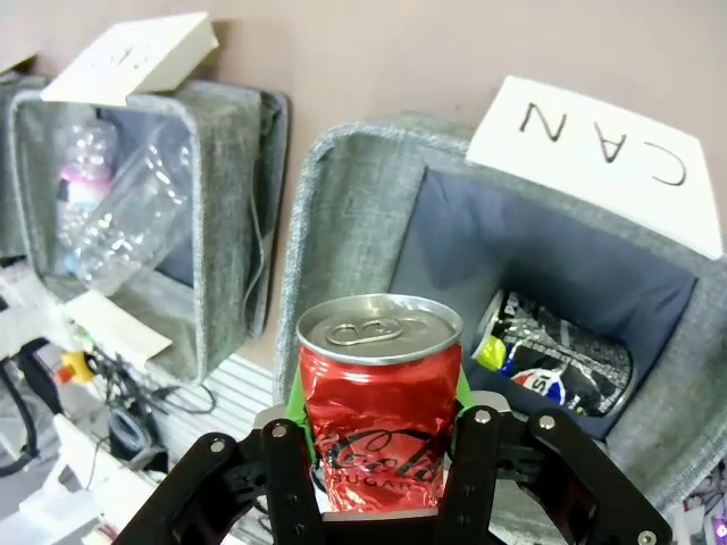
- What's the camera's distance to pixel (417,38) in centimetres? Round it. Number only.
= 21
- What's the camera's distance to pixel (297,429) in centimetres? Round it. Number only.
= 11
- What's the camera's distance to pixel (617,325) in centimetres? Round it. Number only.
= 23
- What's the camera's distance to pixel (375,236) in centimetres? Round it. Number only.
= 27
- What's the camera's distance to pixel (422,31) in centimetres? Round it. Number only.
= 21
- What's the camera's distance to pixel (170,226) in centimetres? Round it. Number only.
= 36
